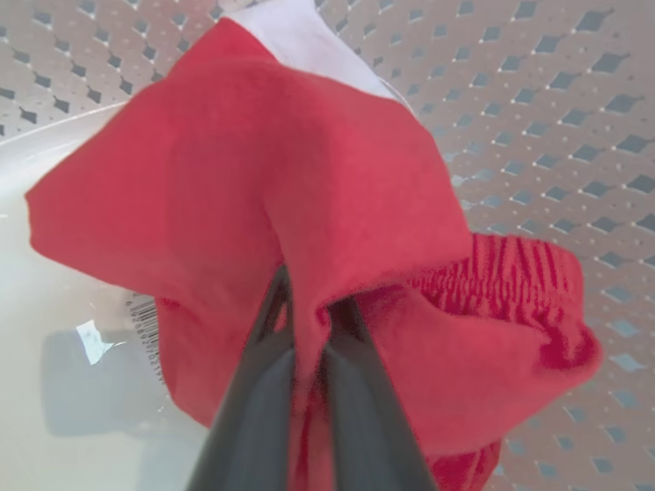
between the point at <571, 213> and the point at <61, 329> which is further from camera
(A) the point at <61, 329> (B) the point at <571, 213>
=> (A)
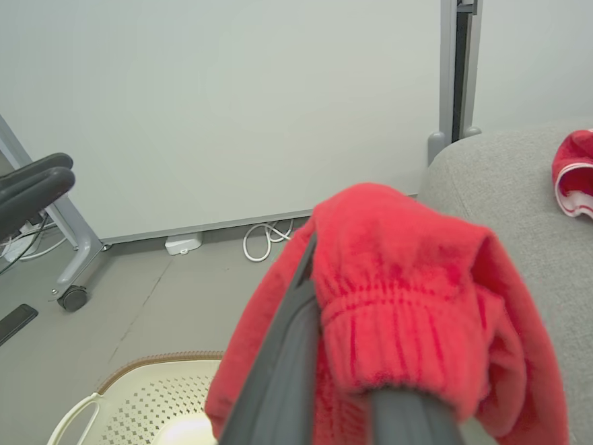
between the basket at <140, 412> and the caster leg at <73, 295> which is further from camera
(A) the caster leg (B) the basket
=> (A)
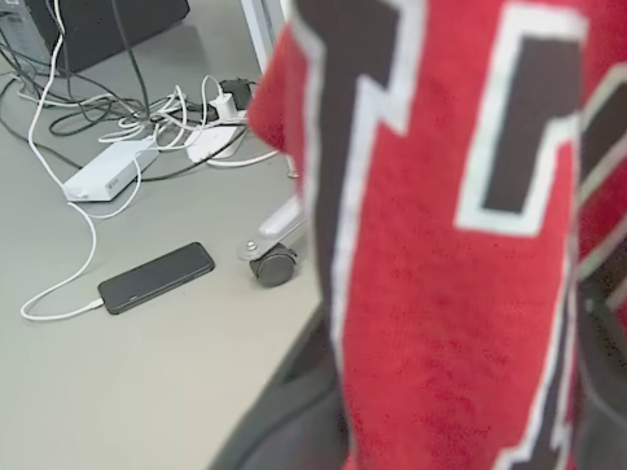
between the flat black phone at <156, 279> and the white power strip at <99, 175> which is further from camera
(A) the white power strip (B) the flat black phone
=> (A)
